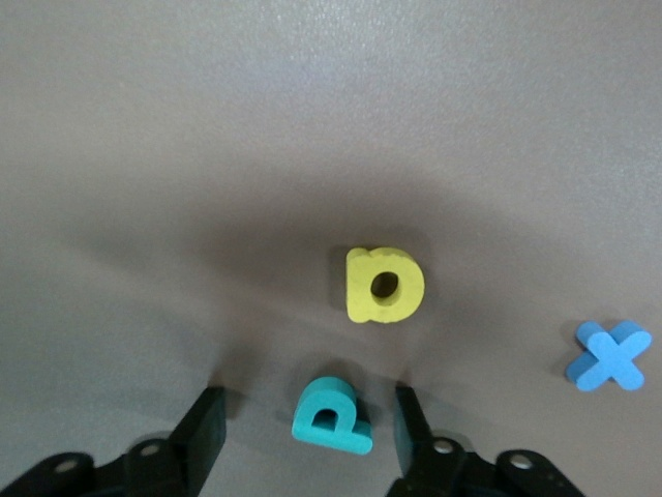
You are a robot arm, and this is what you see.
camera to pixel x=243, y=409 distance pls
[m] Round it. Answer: around 0.15m
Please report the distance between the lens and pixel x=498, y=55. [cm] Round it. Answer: around 11cm
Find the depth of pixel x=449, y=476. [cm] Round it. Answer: around 10cm
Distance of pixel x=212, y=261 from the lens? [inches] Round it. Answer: around 5in
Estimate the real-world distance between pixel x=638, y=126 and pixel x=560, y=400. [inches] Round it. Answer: around 4in
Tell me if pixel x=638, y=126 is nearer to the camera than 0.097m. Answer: no
